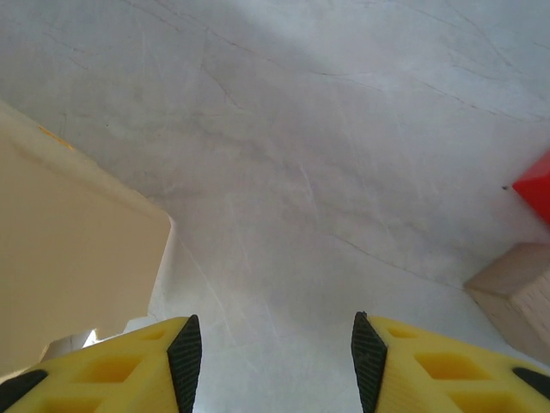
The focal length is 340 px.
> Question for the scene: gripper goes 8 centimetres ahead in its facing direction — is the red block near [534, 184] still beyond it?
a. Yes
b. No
b.
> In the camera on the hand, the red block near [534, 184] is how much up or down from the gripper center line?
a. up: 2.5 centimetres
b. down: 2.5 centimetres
a.
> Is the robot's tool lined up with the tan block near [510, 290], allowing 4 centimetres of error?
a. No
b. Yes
a.
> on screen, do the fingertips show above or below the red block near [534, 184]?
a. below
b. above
a.
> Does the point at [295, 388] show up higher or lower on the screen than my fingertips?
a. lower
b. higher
a.
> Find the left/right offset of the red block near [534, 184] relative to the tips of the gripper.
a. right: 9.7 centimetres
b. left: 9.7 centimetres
a.
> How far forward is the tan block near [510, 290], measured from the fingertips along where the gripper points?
2.0 centimetres
